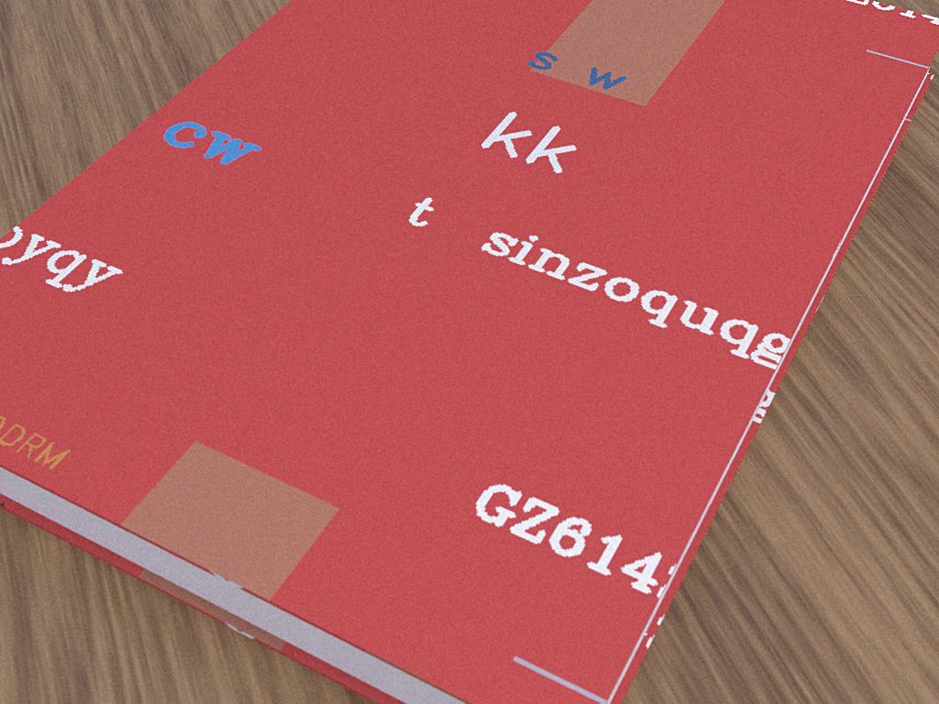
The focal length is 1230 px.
What is the depth value of the spot at column 351, row 472, in cm? Digits only. 21.0
Report the depth value at the spot at column 753, row 37. Give it in cm. Digits only. 30.4
Is the spot at column 308, row 54 nearer the camera than the spot at column 279, row 227, or is it the reverse? spot at column 279, row 227
I need to know which of the spot at column 340, row 611 and the spot at column 867, row 93 is farther from the camera. spot at column 867, row 93
